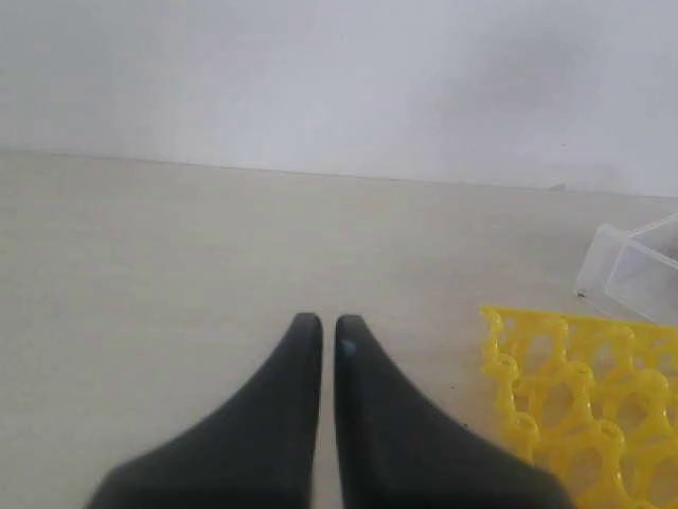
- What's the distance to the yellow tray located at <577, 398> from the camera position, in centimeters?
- Maybe 31.4cm.
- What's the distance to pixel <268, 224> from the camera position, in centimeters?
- Maybe 56.2cm.
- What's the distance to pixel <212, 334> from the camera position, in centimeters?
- Maybe 40.8cm.
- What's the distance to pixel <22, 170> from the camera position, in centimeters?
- Maybe 61.9cm.
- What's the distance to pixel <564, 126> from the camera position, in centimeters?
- Maybe 68.6cm.
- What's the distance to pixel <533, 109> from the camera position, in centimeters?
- Maybe 67.0cm.
